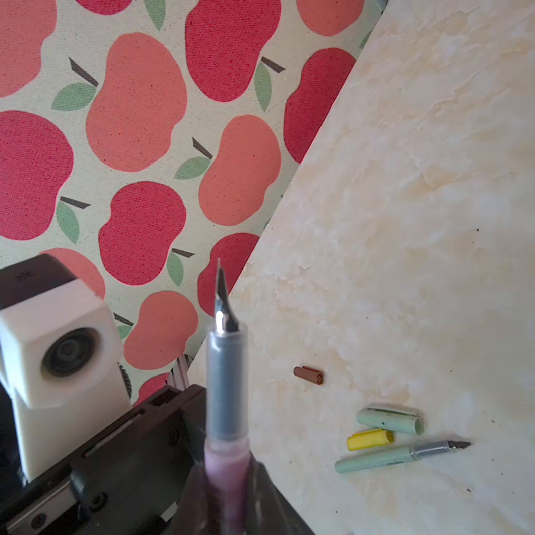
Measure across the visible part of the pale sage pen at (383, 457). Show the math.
Real span ≈ 11.8 cm
Edges: (335, 465), (470, 443)
Apparent span = √((470 - 335)² + (465 - 443)²) = 137 px
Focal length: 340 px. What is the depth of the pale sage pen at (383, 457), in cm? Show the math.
Distance from the camera = focal length · real span / apparent span = 340 · 11.8 / 137 = 29.3 cm
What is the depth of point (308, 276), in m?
0.46
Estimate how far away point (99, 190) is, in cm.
56.5
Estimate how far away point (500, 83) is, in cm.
32.1
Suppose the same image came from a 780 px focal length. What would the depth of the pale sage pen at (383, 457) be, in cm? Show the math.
Distance from the camera = focal length · real span / apparent span = 780 · 11.8 / 137 = 67.2 cm
